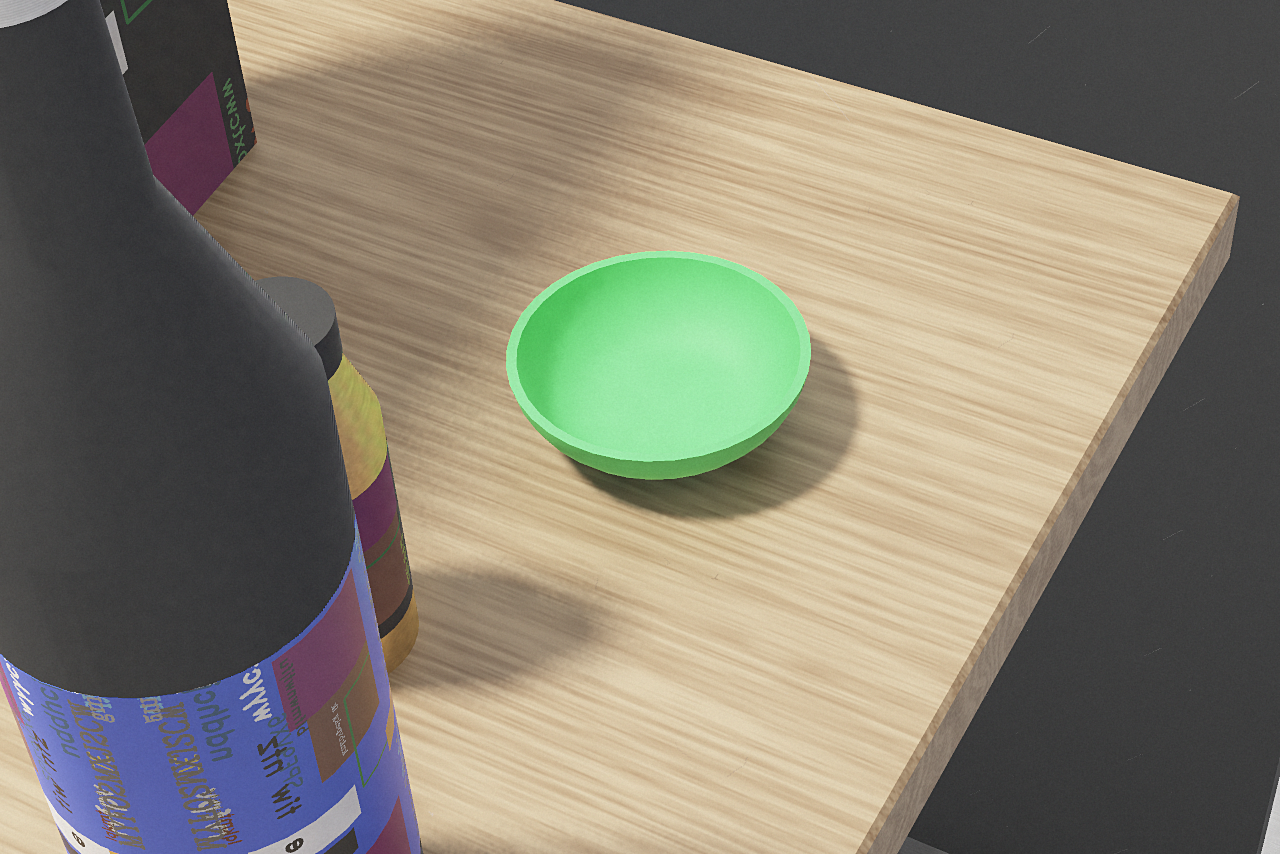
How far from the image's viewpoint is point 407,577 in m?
0.619

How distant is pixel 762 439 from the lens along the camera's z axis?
655 mm

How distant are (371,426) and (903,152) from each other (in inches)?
10.43

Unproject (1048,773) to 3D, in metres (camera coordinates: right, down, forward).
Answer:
(0.268, 0.228, 1.534)

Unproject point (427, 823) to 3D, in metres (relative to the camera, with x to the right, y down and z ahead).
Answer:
(-0.054, 0.101, 0.592)

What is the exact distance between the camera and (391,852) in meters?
0.511

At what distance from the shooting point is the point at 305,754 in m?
0.463

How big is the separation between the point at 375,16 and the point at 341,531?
1.410 ft

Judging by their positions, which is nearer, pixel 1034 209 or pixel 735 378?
pixel 735 378

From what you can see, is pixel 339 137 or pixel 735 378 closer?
pixel 735 378

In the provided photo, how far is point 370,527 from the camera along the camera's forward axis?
23.19 inches

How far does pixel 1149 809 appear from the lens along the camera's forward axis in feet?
4.939

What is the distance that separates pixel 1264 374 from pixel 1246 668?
23.2 centimetres

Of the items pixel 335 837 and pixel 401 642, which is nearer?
pixel 335 837

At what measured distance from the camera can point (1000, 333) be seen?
2.324 feet

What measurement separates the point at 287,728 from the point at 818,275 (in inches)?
12.66

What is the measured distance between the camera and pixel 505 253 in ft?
2.447
